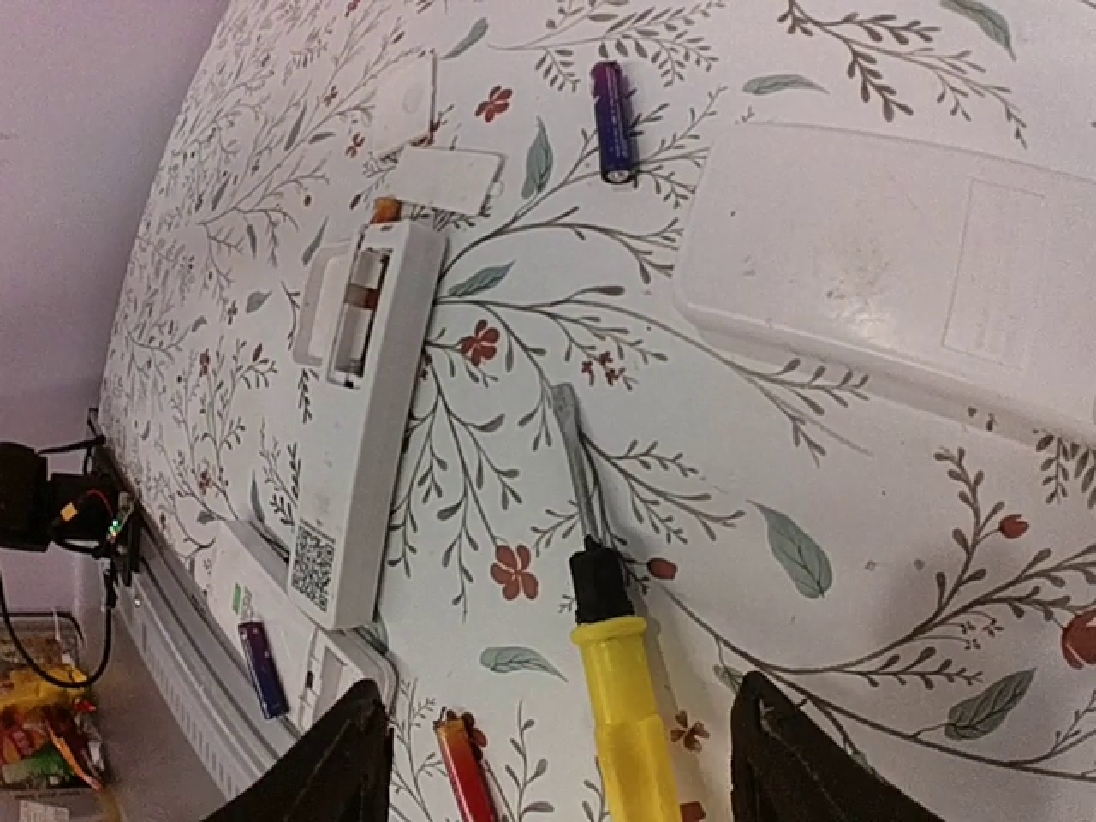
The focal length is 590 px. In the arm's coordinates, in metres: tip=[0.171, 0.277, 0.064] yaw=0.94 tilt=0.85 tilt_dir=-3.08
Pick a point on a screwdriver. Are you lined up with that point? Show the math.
Screwdriver: at (629, 732)
Spot straight below the gripper: (685, 642)
Offset right in the image ≈ -0.006 m
Offset up in the image ≈ -0.019 m
Image right, in the arm's axes = (cos(yaw), sin(yaw)) = (cos(0.94), sin(0.94)) = (0.590, 0.808)
Image up, in the arm's axes = (-sin(yaw), cos(yaw)) = (-0.808, 0.590)
Move = offset right × image right + offset up × image up = -0.006 × (0.590, 0.808) + (-0.019) × (-0.808, 0.590) = (0.012, -0.016) m
Goal = tip + move = (0.171, 0.277) + (0.012, -0.016) = (0.183, 0.261) m
Distance to move = √(0.012² + (-0.016)²) = 0.02000 m
Lined up (within 0.02 m)? 0.02000 ≥ 0.02, so no
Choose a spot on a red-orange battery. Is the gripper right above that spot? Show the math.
Red-orange battery: at (466, 778)
Spot straight below the gripper: (685, 642)
Offset right in the image ≈ -0.072 m
Offset up in the image ≈ -0.054 m
Image right, in the arm's axes = (cos(yaw), sin(yaw)) = (cos(0.94), sin(0.94)) = (0.590, 0.808)
Image up, in the arm's axes = (-sin(yaw), cos(yaw)) = (-0.808, 0.590)
Move = offset right × image right + offset up × image up = -0.072 × (0.590, 0.808) + (-0.054) × (-0.808, 0.590) = (0.001, -0.090) m
Goal = tip + move = (0.171, 0.277) + (0.001, -0.090) = (0.172, 0.187) m
Distance to move = √(0.001² + (-0.090)²) = 0.090 m
Lined up (within 0.02 m)? 0.090 ≥ 0.02, so no
